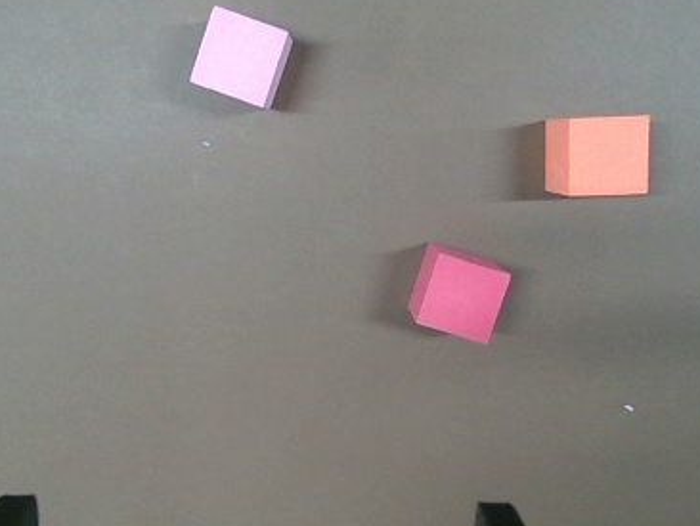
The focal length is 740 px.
### If you cropped rows off the bottom of the photo one at a time, which of the orange block at 597,155 or the pink block at 245,50 would disappear first?
the orange block

### To make the pink block at 245,50's bounding box enclose the orange block at 597,155 as well, do you extend it on the left or right side?
right

### Hauling the orange block at 597,155 over to the pink block at 245,50, which side of the orange block at 597,155 is the trailing side, right or left?
right

